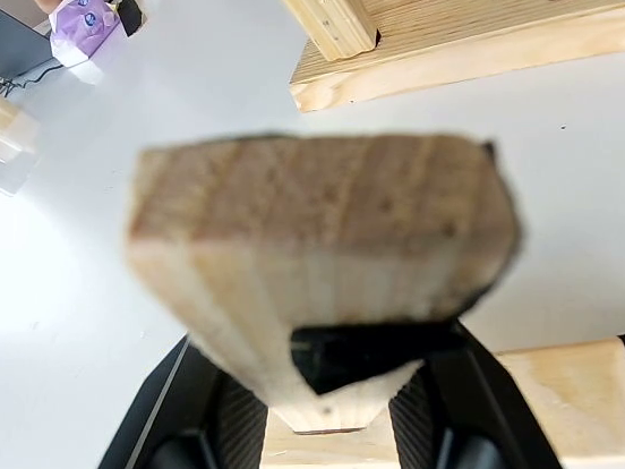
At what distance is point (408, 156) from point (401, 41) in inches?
9.36

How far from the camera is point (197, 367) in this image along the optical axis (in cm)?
6.4

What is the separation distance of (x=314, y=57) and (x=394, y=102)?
7.7cm

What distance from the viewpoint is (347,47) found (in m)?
0.243

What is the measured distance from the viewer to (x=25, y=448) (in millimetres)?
230

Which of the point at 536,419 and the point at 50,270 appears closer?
the point at 536,419

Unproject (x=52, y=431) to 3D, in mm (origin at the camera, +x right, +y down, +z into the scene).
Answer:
(-176, 133, 226)

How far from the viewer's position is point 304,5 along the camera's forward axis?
0.219 meters

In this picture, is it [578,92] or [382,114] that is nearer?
[578,92]

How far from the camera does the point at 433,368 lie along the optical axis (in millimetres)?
63

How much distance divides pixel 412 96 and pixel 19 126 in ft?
2.627

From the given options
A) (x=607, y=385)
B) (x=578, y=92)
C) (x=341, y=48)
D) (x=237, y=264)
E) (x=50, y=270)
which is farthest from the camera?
(x=50, y=270)

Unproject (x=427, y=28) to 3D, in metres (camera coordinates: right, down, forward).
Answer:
(0.075, -0.134, 0.233)

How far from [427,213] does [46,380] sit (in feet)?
1.082

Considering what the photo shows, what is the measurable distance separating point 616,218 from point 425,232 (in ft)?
0.524

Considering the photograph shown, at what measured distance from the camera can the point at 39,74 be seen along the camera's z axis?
820 millimetres

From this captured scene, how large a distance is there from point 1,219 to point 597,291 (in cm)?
64.7

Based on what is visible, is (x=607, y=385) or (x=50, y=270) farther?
(x=50, y=270)

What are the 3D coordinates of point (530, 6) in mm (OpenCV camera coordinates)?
(124, -129, 201)

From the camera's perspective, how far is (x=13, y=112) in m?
0.711

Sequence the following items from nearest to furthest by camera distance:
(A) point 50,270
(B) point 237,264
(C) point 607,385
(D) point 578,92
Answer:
1. (B) point 237,264
2. (C) point 607,385
3. (D) point 578,92
4. (A) point 50,270

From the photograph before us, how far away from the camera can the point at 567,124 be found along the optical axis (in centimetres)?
17.7

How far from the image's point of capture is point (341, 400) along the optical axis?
0.065m
